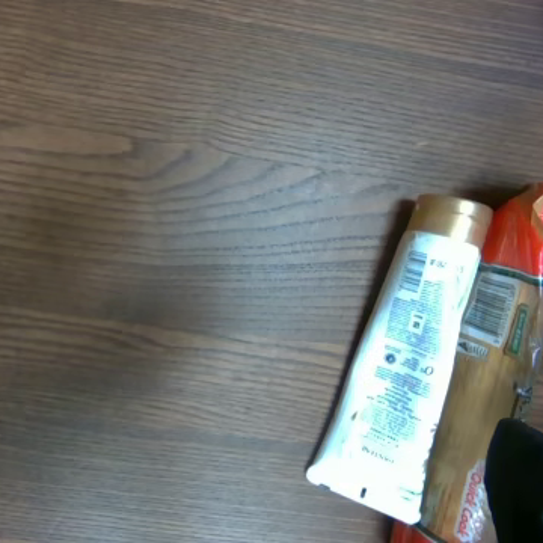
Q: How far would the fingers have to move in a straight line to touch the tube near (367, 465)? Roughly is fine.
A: 271 mm
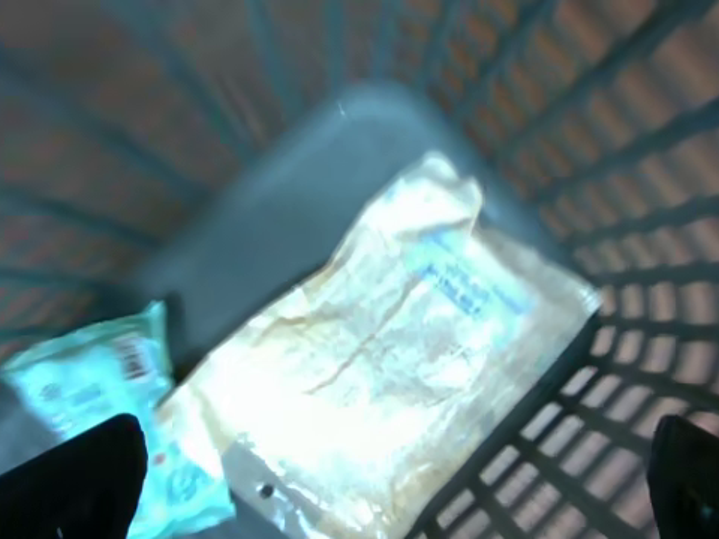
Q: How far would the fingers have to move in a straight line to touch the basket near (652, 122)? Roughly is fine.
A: 164 mm
